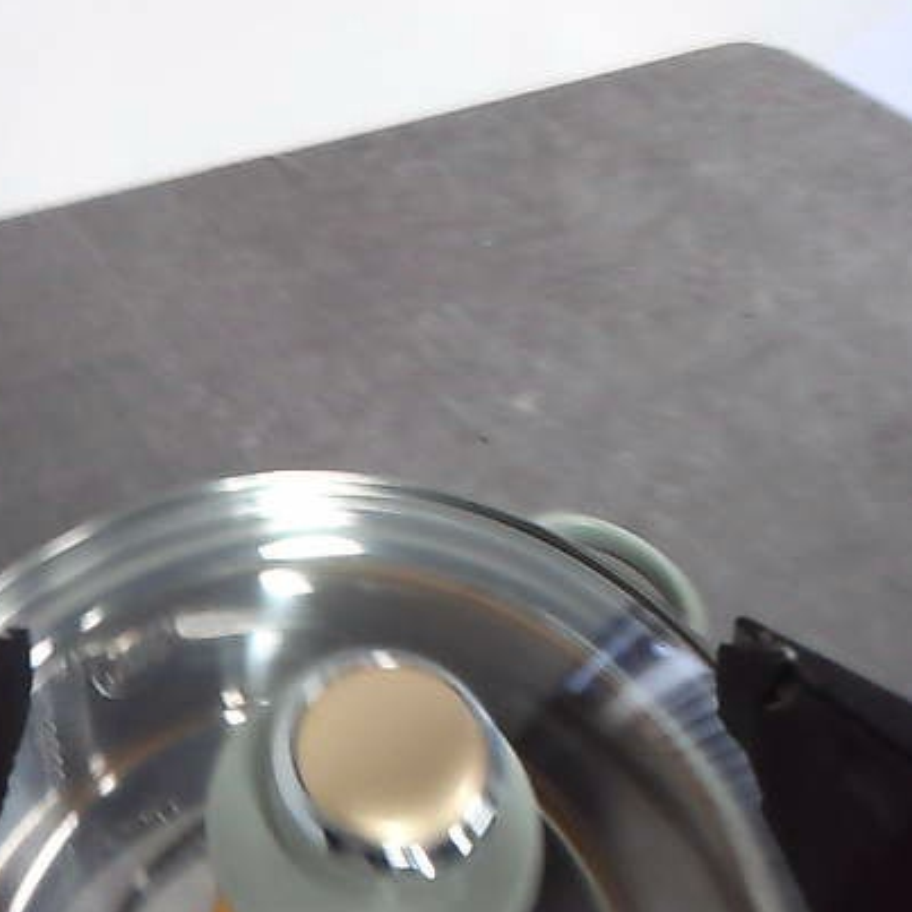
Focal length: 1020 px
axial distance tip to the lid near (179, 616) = 15.2 cm.
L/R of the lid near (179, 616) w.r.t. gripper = Left.
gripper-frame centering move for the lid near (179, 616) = 5.9 cm to the left, then 8.1 cm down.
